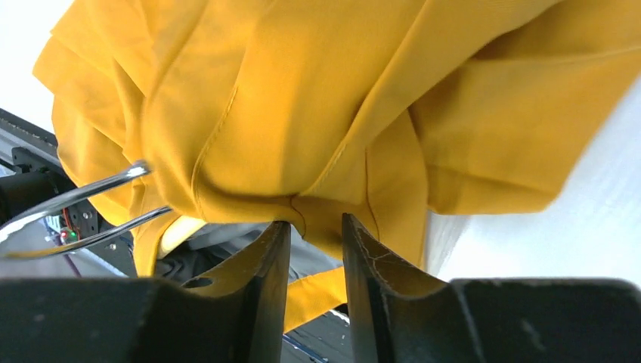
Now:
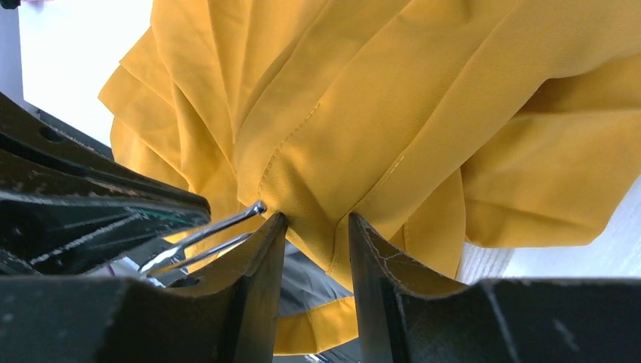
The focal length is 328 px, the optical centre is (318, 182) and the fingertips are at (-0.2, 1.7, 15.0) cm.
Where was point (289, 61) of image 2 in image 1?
[199, 28]
